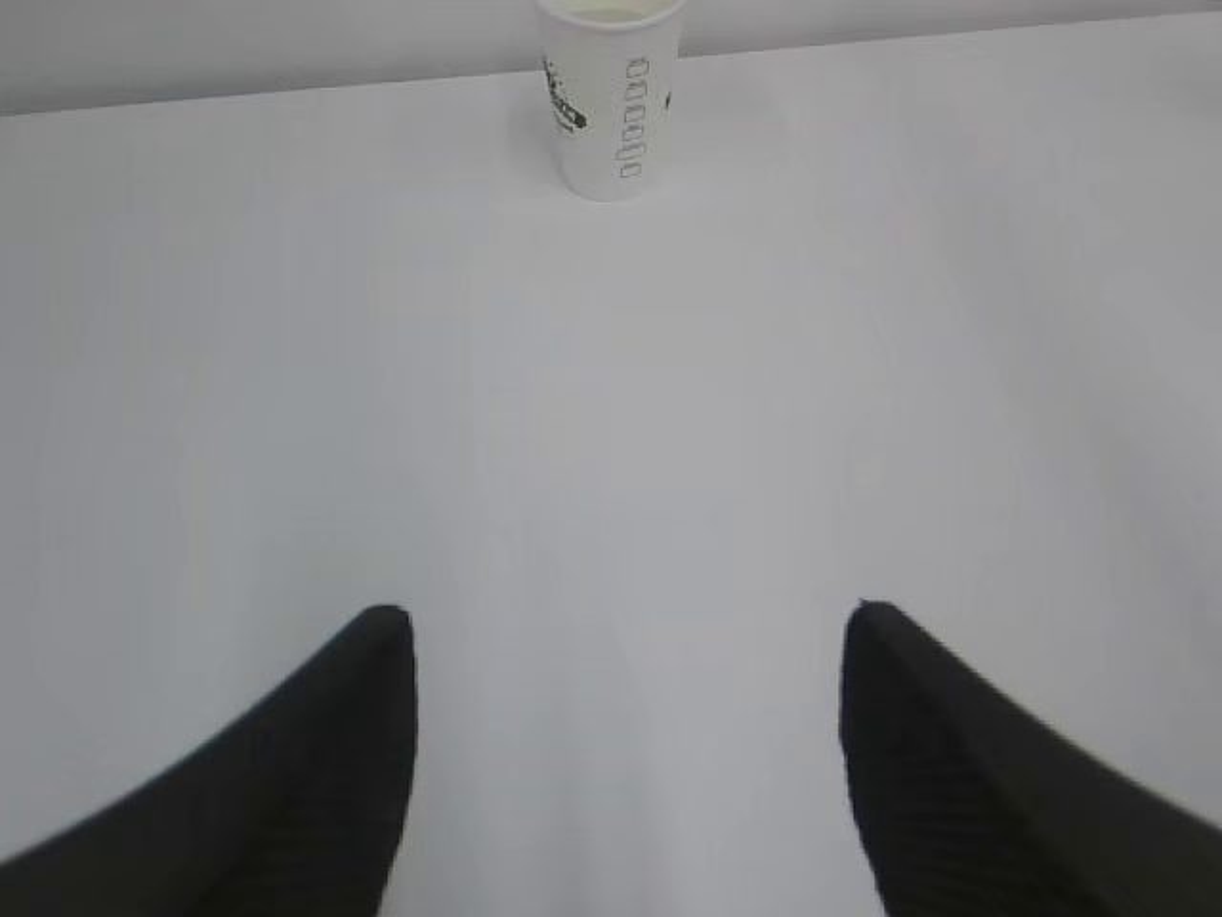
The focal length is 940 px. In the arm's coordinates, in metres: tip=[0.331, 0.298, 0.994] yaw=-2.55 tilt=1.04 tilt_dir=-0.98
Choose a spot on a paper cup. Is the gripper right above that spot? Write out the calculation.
Paper cup: pixel (611, 96)
Where the gripper would land: below the image
Gap right in the image ~ -0.003 m
Gap up in the image ~ 0.389 m
Image right, in the arm's axes = (cos(yaw), sin(yaw)) = (cos(-2.55), sin(-2.55)) = (-0.830, -0.558)
Image up, in the arm's axes = (-sin(yaw), cos(yaw)) = (0.558, -0.830)
Move = gap right * image right + gap up * image up = -0.003 * (-0.830, -0.558) + 0.389 * (0.558, -0.830) = (0.220, -0.321) m
Target = tip + move = (0.331, 0.298) + (0.220, -0.321) = (0.551, -0.023) m
Length of the move = sqrt(0.220**2 + (-0.321)**2) = 0.389 m
Lined up (within 0.02 m)? 0.389 >= 0.02, so no
